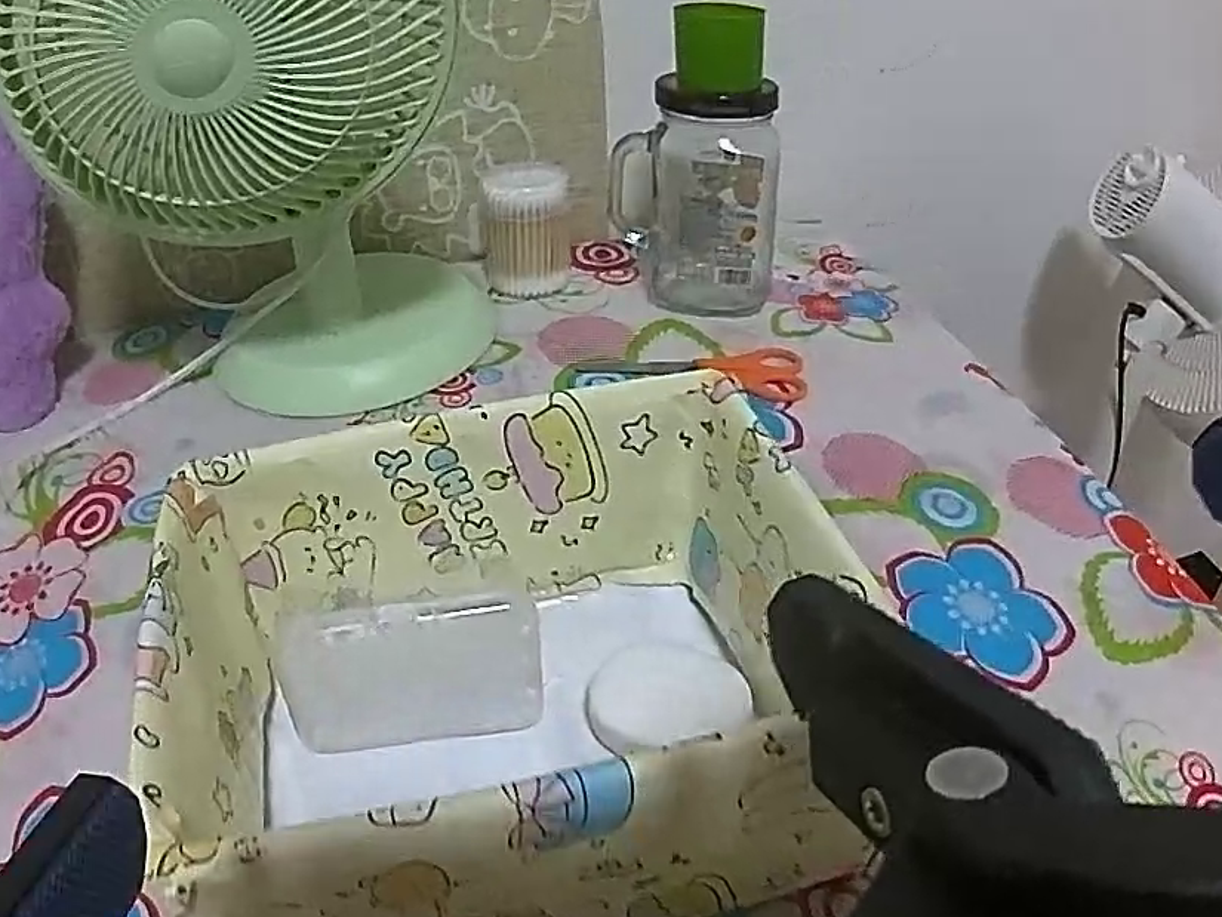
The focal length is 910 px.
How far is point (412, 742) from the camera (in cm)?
30.9
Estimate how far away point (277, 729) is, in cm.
31.5
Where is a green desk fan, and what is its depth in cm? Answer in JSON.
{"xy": [233, 80], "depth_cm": 32.6}
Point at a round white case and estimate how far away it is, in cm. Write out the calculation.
Pixel: (667, 698)
Edges: (585, 709), (741, 676)
Size in the image = √((741 - 585)² + (709 - 676)²) = 159 px
True size ≈ 5.4 cm
Depth = focal length × true size / size in the image = 910 × 5.4 / 159 = 30.9 cm
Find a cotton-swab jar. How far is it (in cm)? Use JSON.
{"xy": [526, 228], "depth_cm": 54.6}
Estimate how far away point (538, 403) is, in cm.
30.5
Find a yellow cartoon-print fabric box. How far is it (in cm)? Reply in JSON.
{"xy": [507, 867], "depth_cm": 19.5}
